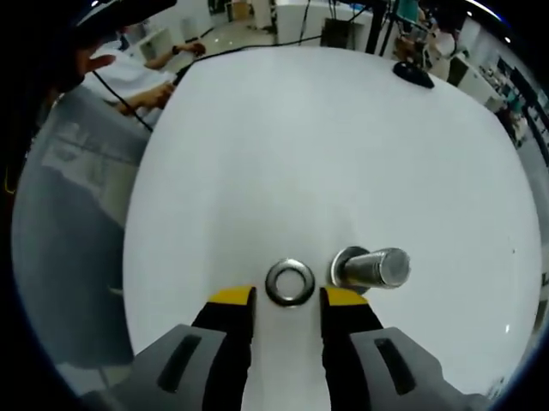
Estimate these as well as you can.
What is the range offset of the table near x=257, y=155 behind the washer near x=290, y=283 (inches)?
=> 1.5
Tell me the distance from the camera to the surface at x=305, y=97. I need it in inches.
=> 7.5
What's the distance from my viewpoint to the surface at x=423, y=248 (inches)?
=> 4.9
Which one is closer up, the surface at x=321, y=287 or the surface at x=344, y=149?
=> surface at x=321, y=287
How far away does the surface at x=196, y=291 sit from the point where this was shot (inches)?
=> 4.8
